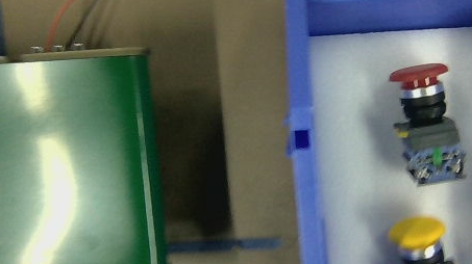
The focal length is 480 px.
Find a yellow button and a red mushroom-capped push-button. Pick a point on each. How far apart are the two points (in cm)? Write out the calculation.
Yellow button: pixel (415, 233), depth ~ 33.0 cm
Red mushroom-capped push-button: pixel (422, 75), depth ~ 31.3 cm
Gap in the image plane ~ 10.7 cm
Depth gap = 33.0 - 31.3 = 1.7 cm
Total distance = sqrt(gap in the image plane**2 + depth gap**2) = sqrt(10.7**2 + 1.7**2) = 10.8 cm
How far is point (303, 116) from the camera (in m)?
0.24
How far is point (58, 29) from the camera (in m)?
0.39
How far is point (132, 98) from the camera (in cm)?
31.9
